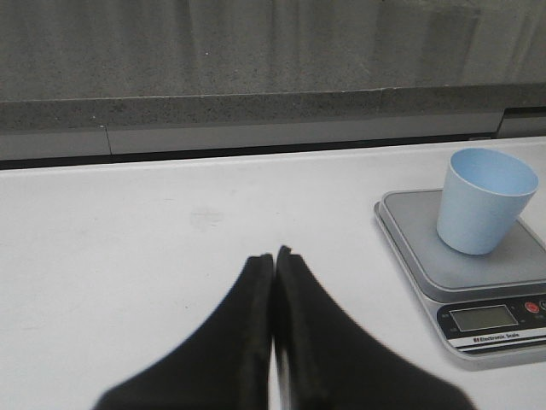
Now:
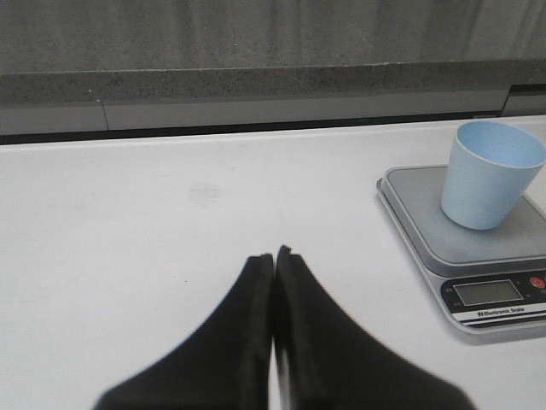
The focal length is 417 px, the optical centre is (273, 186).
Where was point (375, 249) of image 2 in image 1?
[373, 274]
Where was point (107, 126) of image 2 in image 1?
[110, 151]
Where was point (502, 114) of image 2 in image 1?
[497, 135]
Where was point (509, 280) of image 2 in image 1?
[504, 305]
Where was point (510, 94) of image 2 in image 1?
[505, 116]
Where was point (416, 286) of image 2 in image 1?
[413, 311]
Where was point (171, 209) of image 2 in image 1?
[173, 234]
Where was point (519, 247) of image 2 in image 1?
[513, 272]
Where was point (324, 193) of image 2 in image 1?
[323, 216]
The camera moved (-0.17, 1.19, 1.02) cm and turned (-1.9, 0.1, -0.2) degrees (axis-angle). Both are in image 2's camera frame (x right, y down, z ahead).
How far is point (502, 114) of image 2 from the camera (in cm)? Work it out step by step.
In image 1: (497, 135)
Lens distortion: small
With the camera's turn undone = (497, 135) rotated by (1.9, -0.1, 0.2) degrees = (497, 122)
Shift in y = 122 - 114 = 8 px, too small to triangulate
Depth by eye ≈ 67.3 cm
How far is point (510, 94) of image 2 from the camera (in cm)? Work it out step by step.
In image 1: (505, 116)
Lens distortion: small
With the camera's turn undone = (505, 116) rotated by (1.9, -0.1, 0.2) degrees = (506, 103)
Shift in y = 103 - 94 = 9 px, too small to triangulate
Depth by eye ≈ 65.3 cm
